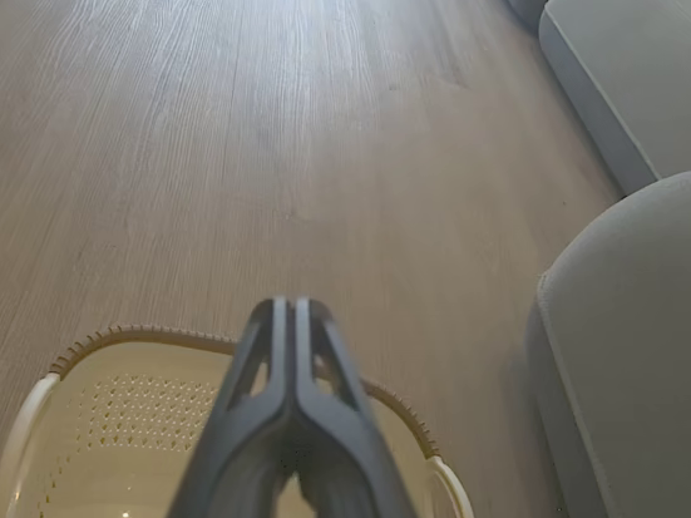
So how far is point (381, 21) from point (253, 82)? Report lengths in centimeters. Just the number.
54.4
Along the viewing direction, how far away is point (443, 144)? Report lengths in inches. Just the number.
45.4
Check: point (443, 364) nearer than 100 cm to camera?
Yes.
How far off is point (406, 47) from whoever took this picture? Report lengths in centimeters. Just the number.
139.7
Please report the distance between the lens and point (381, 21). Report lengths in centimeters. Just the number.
143.5
